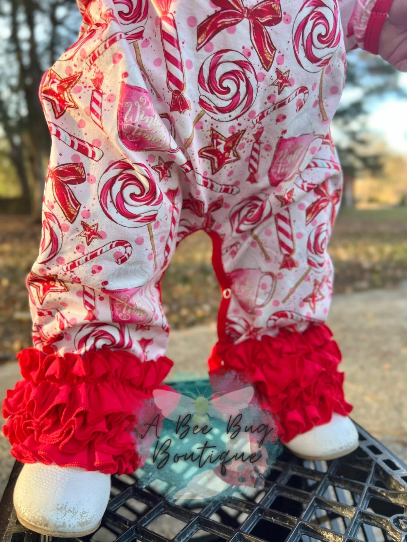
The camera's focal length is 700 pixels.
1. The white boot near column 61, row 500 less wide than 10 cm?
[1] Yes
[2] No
1
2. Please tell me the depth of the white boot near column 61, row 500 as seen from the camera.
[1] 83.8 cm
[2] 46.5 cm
2
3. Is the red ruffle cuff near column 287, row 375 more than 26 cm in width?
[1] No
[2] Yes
1
